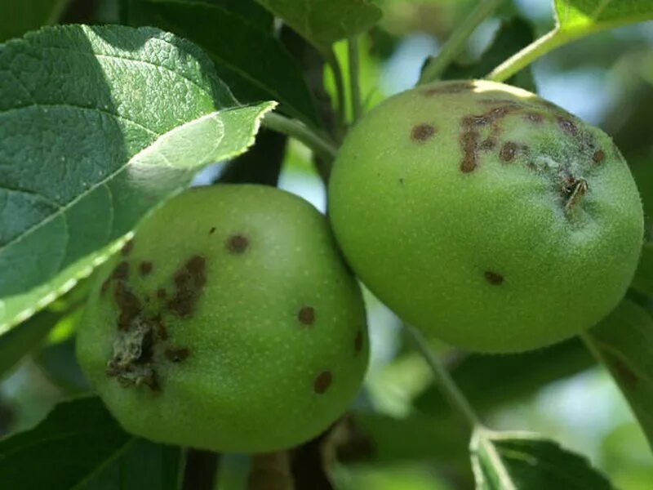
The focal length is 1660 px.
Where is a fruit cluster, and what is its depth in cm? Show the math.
Pixel: (404, 228)
Edges: (86, 371), (624, 167)
Size in the image = sqrt((624 - 86)^2 + (371 - 167)^2) = 575 px
True size: about 7.3 cm
Depth = focal length * true size / size in the image = 1660 * 7.3 / 575 = 21.1 cm
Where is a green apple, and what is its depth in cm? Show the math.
Pixel: (486, 216)
Edges: (336, 159), (635, 267)
Size in the image = sqrt((635 - 336)^2 + (267 - 159)^2) = 318 px
True size: about 4.0 cm
Depth = focal length * true size / size in the image = 1660 * 4.0 / 318 = 20.9 cm
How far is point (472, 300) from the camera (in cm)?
20.8
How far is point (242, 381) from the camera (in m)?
0.210
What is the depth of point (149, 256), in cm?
21.6
